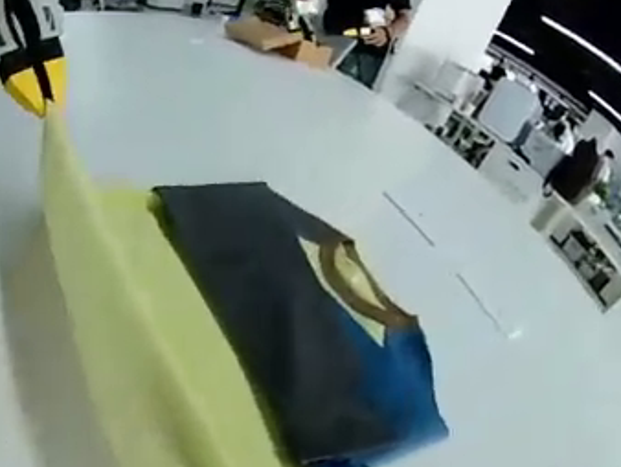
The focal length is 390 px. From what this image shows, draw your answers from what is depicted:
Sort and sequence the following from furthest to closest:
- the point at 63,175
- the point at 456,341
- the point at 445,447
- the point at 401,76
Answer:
the point at 401,76, the point at 456,341, the point at 445,447, the point at 63,175

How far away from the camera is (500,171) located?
2184 millimetres

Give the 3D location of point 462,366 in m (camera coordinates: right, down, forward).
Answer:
(0.167, 0.131, 0.378)

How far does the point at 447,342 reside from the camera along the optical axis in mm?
396

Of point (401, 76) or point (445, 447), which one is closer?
point (445, 447)

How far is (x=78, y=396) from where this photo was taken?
0.194 m

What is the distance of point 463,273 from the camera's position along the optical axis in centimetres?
54.2

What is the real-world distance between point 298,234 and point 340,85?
37.65 inches

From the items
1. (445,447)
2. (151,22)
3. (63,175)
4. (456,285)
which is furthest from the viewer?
(151,22)

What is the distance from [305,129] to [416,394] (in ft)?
1.752

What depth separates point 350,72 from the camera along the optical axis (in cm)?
158.2

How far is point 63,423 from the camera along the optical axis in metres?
0.176

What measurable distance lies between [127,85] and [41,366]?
1.915 feet

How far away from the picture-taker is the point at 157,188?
0.380 m

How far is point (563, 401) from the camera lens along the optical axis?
0.432 meters

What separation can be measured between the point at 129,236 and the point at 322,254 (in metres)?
0.195

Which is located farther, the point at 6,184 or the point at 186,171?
the point at 186,171

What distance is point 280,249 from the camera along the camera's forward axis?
0.385 metres

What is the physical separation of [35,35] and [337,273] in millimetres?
359

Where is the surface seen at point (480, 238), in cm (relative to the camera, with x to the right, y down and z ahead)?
(32.0, -0.8, 68.7)

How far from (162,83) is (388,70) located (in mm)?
2319

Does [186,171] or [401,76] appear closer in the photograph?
[186,171]

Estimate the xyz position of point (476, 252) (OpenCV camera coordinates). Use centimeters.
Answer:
(28.5, 1.8, 62.6)
